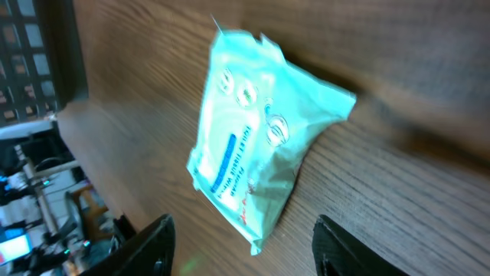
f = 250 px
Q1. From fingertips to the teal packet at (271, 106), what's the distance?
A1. 2.2 inches in a straight line.

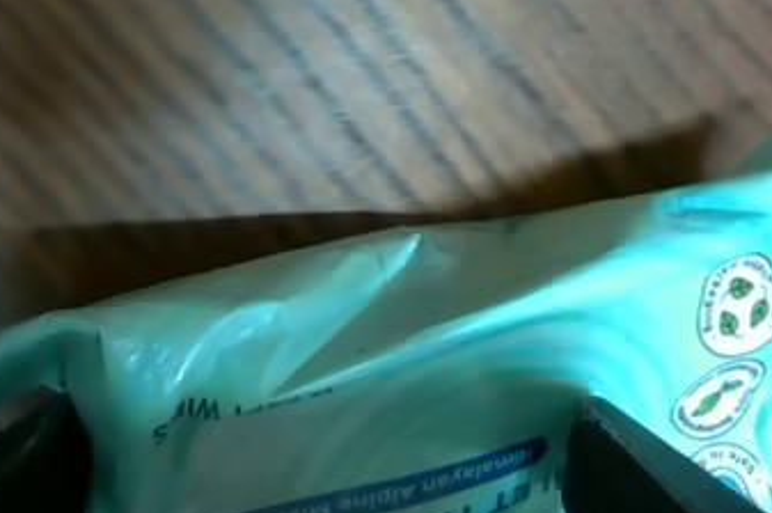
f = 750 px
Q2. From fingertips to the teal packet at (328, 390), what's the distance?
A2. 0.5 inches in a straight line.

